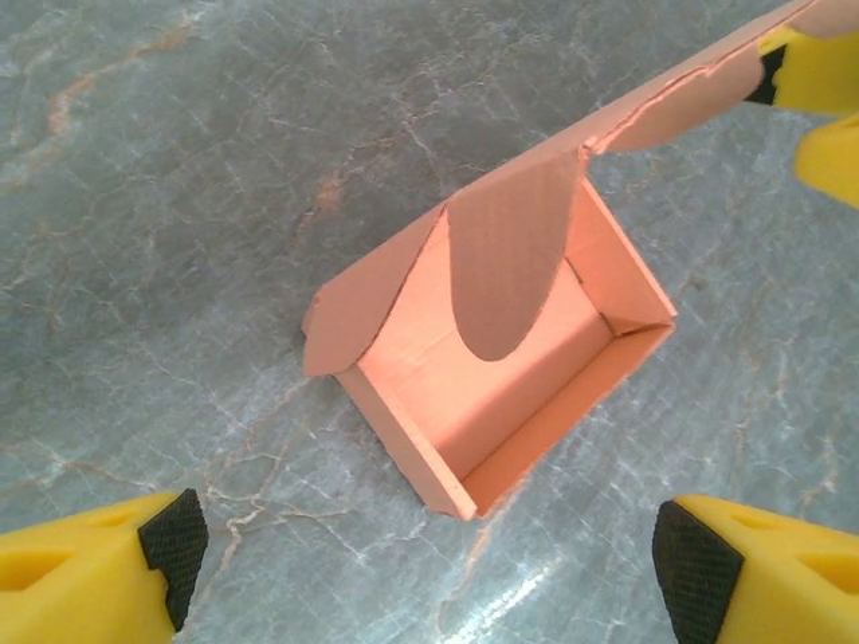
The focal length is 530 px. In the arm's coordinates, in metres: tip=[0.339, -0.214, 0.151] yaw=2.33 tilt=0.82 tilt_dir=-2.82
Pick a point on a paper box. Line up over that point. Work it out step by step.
Paper box: at (475, 399)
Where the gripper would land: (295, 492)
Offset right in the image ≈ 0.083 m
Offset up in the image ≈ 0.041 m
Image right, in the arm's axes = (cos(yaw), sin(yaw)) = (cos(2.33), sin(2.33)) = (-0.688, 0.725)
Image up, in the arm's axes = (-sin(yaw), cos(yaw)) = (-0.725, -0.688)
Move = offset right * image right + offset up * image up = 0.083 * (-0.688, 0.725) + 0.041 * (-0.725, -0.688) = (-0.087, 0.032) m
New position = tip + move = (0.339, -0.214) + (-0.087, 0.032) = (0.252, -0.182) m
Length of the move = sqrt((-0.087)^2 + 0.032^2) = 0.093 m
Lined up before moving (within 0.02 m)? 0.093 >= 0.02, so no
